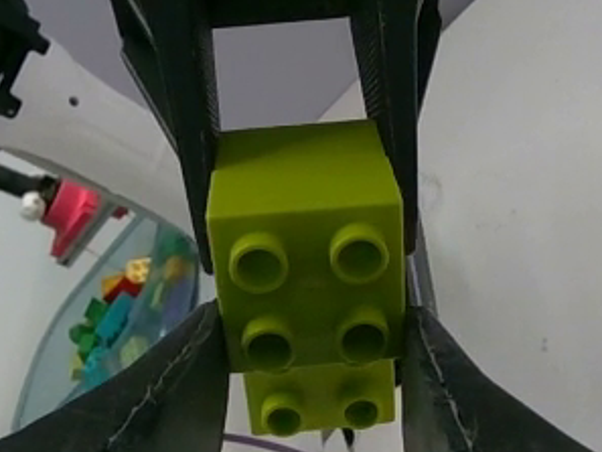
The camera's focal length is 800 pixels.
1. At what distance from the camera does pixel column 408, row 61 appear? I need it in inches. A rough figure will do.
approximately 6 in
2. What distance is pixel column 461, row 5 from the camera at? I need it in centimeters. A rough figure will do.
approximately 81 cm
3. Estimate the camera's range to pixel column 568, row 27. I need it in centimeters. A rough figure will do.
approximately 62 cm
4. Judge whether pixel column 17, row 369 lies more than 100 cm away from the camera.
yes
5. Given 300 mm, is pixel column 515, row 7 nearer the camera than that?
no
